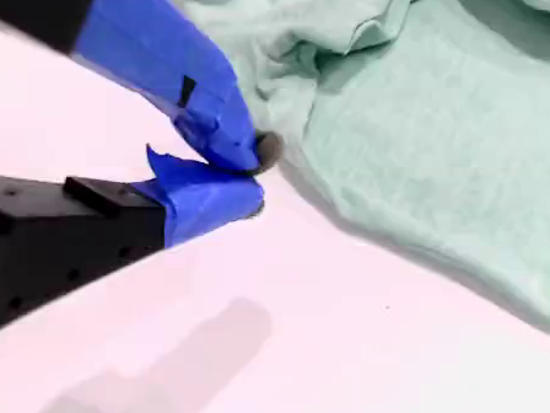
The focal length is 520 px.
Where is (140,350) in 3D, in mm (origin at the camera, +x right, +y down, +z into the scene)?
(-39, 47, 162)

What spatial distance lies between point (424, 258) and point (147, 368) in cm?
8.9

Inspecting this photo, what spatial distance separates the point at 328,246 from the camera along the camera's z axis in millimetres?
174

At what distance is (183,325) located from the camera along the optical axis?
16.5cm

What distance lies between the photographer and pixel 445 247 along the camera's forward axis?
0.16 metres

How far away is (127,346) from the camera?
0.539 feet

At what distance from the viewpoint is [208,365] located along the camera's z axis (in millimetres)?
154

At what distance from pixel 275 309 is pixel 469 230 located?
6.8cm

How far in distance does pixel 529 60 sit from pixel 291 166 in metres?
0.12

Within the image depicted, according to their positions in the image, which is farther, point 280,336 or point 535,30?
point 535,30

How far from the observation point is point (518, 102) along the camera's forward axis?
0.20m

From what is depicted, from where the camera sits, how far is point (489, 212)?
17.1cm

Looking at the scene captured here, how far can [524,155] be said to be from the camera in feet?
0.60

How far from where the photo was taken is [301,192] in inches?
7.65

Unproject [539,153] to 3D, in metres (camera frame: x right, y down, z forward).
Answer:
(0.095, -0.021, 0.184)

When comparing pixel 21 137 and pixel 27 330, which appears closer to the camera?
pixel 27 330

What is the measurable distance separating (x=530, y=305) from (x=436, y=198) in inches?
1.99

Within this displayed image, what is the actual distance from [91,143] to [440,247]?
15.9 centimetres

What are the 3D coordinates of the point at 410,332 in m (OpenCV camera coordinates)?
(0.038, 0.039, 0.147)

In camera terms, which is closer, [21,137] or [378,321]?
[378,321]

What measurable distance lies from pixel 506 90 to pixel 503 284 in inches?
4.03
